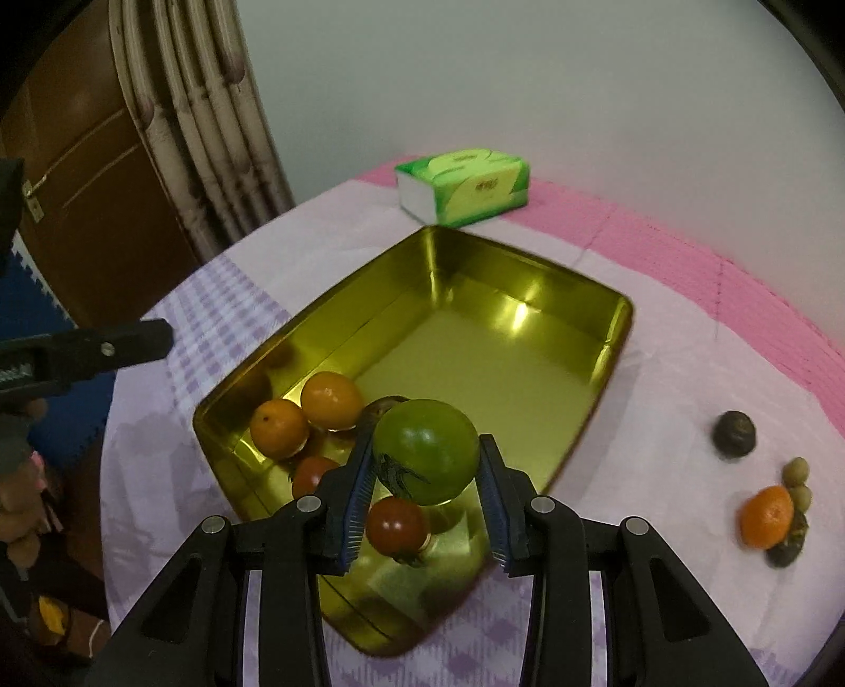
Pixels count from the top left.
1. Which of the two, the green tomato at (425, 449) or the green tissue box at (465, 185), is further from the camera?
the green tissue box
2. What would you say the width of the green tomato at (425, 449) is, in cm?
3.5 cm
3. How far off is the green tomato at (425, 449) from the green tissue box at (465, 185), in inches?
11.7 in
